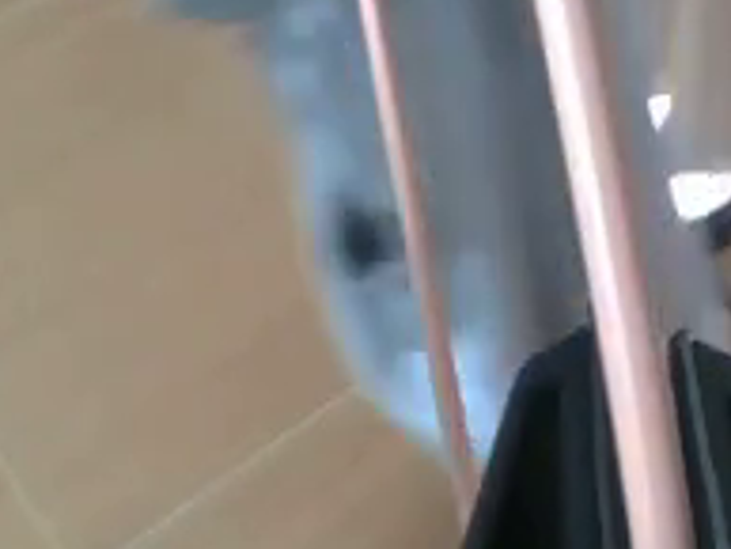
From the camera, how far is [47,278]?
4.835 feet

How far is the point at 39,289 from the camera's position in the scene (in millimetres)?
1468

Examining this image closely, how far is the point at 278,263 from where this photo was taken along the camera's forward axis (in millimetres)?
1414

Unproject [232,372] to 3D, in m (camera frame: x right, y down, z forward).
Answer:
(-0.138, 0.107, 1.344)

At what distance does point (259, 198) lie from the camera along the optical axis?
4.822 ft

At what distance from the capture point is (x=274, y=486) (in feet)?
4.105

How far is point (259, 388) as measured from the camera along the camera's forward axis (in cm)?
132.3

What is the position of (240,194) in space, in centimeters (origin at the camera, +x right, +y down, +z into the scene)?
(-13.9, -8.7, 147.9)

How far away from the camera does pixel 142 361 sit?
1.376 m

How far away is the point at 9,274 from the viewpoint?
58.61 inches

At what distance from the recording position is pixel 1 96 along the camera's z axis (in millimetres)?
1659
